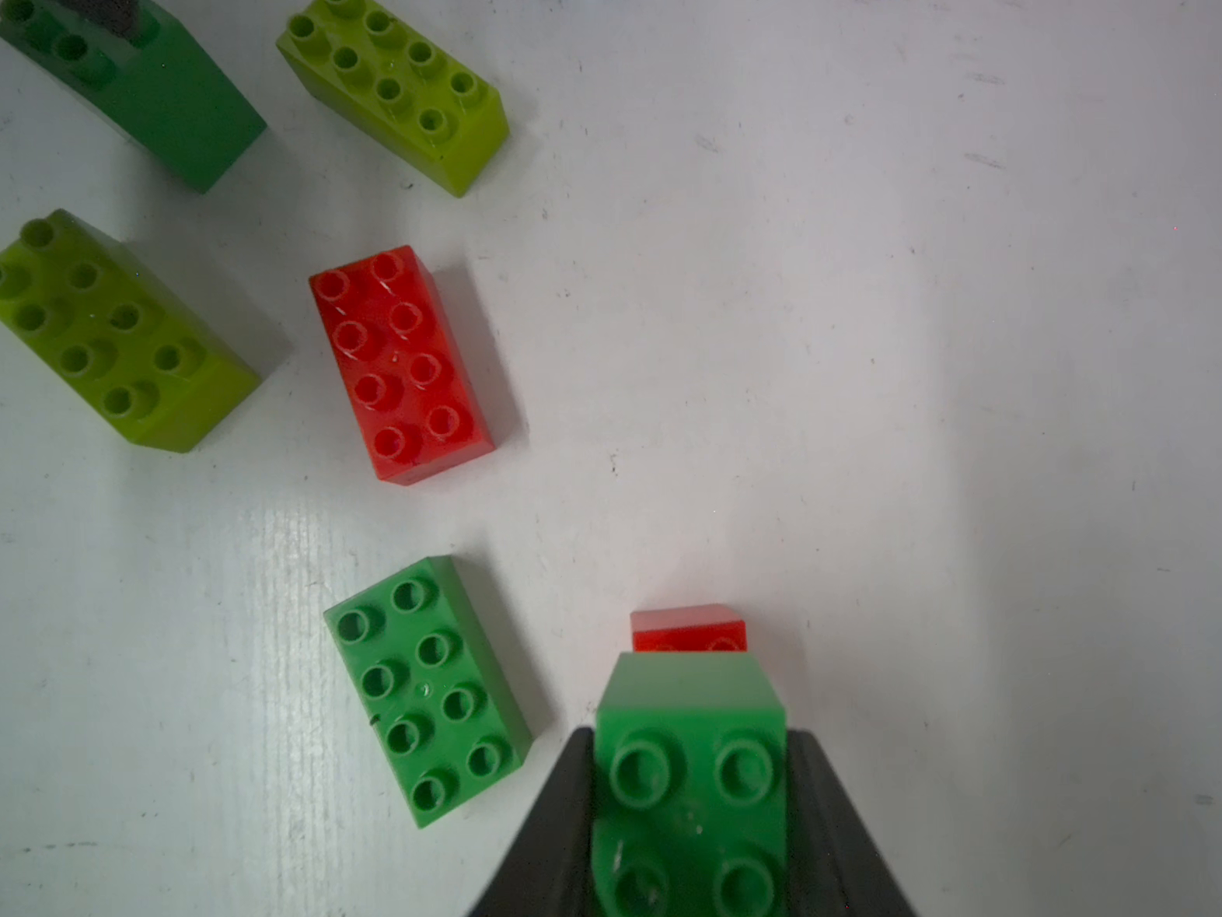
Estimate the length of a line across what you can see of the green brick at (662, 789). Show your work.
Physical size ≈ 3.0 cm
Endpoints: (595, 789), (786, 789)
Apparent size = 786 − 595 = 191 px
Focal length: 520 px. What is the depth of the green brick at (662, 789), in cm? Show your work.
Depth = focal length × physical size ÷ apparent size = 520 × 3.0 ÷ 191 = 8.2 cm
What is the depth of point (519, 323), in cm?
18.8
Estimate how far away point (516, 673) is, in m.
0.175
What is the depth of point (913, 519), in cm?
20.0
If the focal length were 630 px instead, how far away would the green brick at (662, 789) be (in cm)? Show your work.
Depth = focal length × physical size ÷ apparent size = 630 × 3.0 ÷ 191 = 9.9 cm
